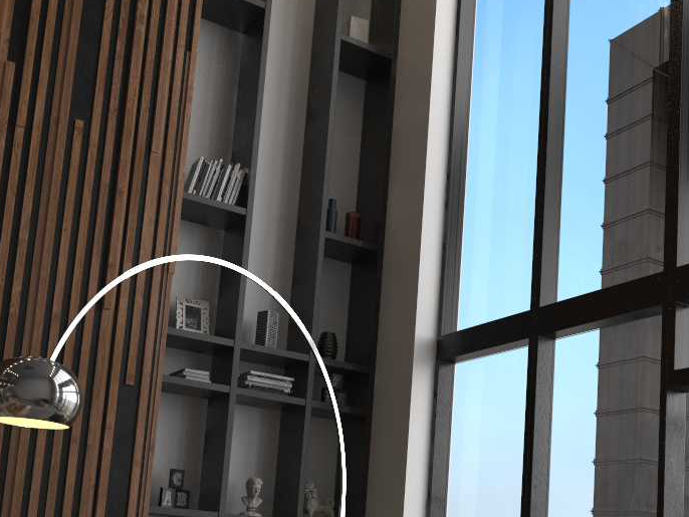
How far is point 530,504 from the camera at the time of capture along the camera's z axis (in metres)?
4.37

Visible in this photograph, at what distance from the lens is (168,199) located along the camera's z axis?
5.03 m

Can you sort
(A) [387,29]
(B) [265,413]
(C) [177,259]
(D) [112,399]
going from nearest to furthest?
(C) [177,259] → (D) [112,399] → (B) [265,413] → (A) [387,29]

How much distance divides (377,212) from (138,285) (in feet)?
6.12

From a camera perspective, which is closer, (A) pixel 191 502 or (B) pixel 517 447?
(B) pixel 517 447

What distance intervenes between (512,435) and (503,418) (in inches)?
5.1

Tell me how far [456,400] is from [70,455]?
7.50 feet

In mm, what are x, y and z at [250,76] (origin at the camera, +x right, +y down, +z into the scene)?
(-599, -1123, 5887)

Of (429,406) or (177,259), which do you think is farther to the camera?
(429,406)

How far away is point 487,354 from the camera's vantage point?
5.13 meters

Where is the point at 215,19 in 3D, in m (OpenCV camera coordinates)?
(-0.84, -1.50, 6.05)

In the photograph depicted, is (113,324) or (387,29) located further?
(387,29)

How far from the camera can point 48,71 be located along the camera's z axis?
4.86m

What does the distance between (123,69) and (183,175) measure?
646 millimetres

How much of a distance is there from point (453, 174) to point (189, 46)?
5.79ft

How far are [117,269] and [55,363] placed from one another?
200 cm

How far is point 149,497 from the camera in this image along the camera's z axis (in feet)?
14.8

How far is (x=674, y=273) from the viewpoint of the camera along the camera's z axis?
401cm

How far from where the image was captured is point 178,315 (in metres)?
5.27

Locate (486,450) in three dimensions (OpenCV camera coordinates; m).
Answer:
(0.81, 1.08, 4.93)

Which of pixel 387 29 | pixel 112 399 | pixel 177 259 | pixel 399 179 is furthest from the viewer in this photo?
pixel 387 29

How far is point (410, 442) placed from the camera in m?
5.15

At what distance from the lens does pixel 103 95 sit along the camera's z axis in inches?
198
